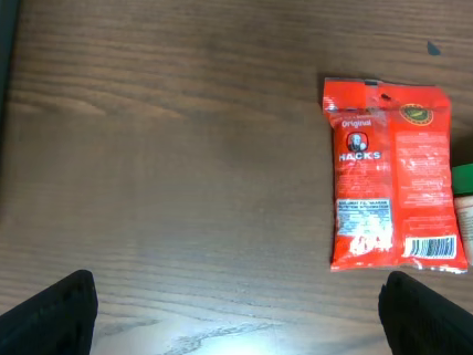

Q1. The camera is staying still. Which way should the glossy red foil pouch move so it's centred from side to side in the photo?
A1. left

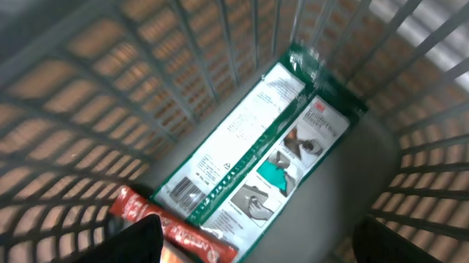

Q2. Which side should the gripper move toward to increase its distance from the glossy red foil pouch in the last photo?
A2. right

